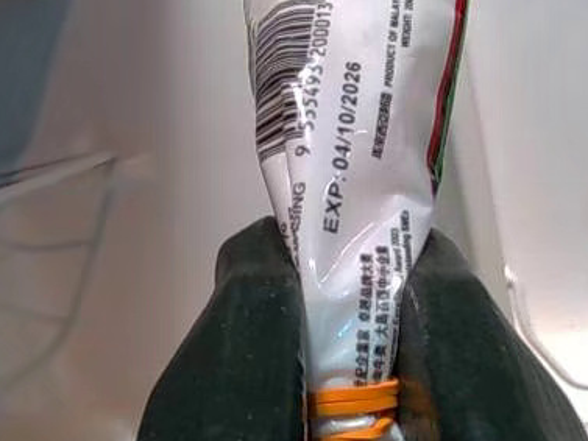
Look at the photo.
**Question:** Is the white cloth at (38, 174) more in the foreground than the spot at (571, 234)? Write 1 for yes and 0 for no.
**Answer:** No white cloth visible.

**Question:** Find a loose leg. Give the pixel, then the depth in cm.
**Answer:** Not in view.

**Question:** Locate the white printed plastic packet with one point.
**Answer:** (359, 117)

